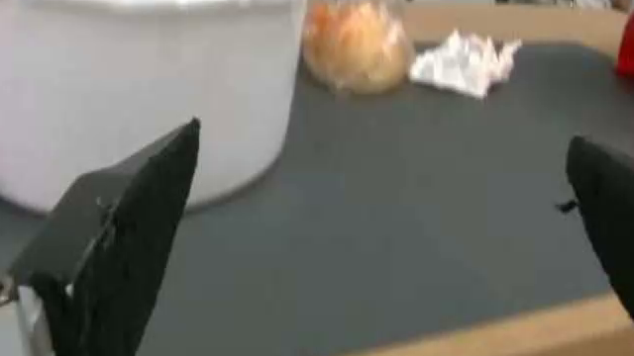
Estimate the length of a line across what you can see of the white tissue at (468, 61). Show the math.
Physical size ≈ 8.6 cm
Edge pixels: (425, 51), (509, 72)
Apparent size = √((509 - 425)² + (72 - 51)²) = 87 px
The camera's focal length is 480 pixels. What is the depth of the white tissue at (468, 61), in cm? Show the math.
Distance from the camera = focal length × physical size / apparent size = 480 × 8.6 / 87 = 47.4 cm
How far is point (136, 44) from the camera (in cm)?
20.2
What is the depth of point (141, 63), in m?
0.207
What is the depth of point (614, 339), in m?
0.223
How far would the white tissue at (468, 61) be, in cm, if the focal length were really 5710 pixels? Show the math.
Distance from the camera = focal length × physical size / apparent size = 5710 × 8.6 / 87 = 564.4 cm
